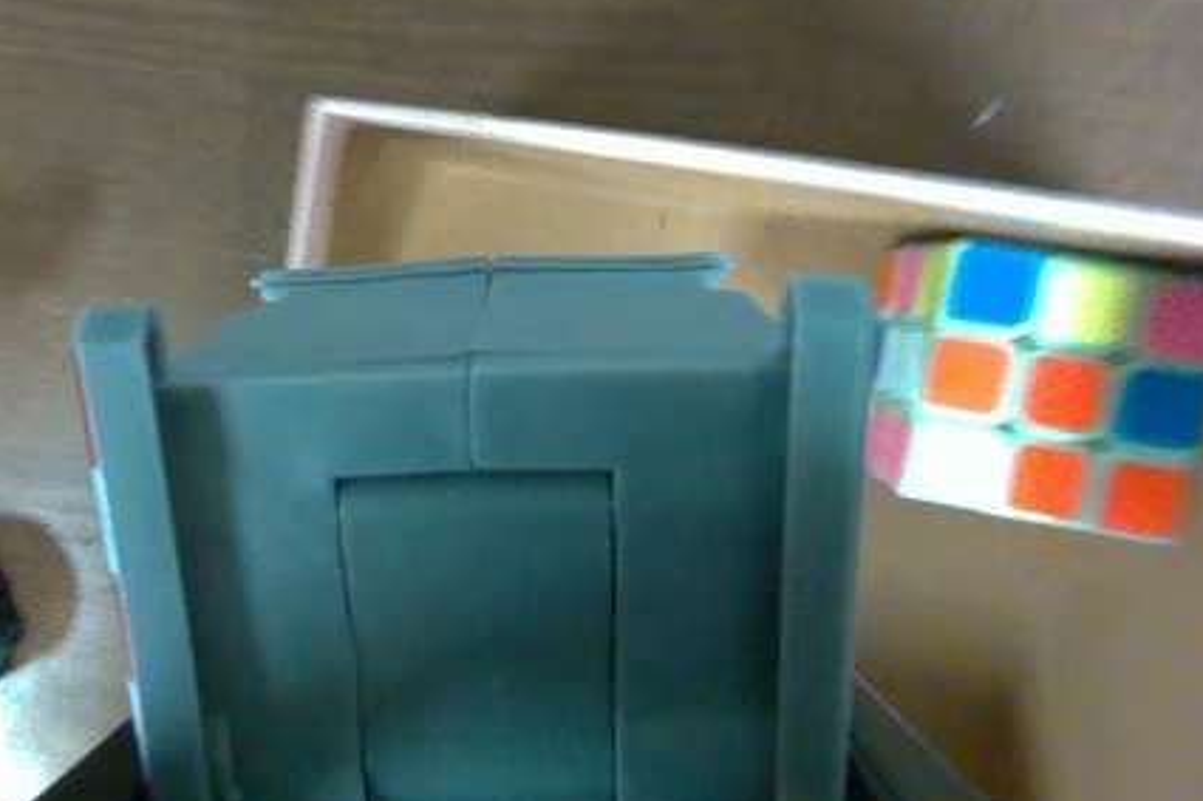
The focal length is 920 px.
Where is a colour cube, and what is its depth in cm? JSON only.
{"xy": [1048, 363], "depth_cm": 19.1}
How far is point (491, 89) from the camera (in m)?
0.27
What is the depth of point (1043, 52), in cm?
23.8
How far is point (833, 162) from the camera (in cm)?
25.0
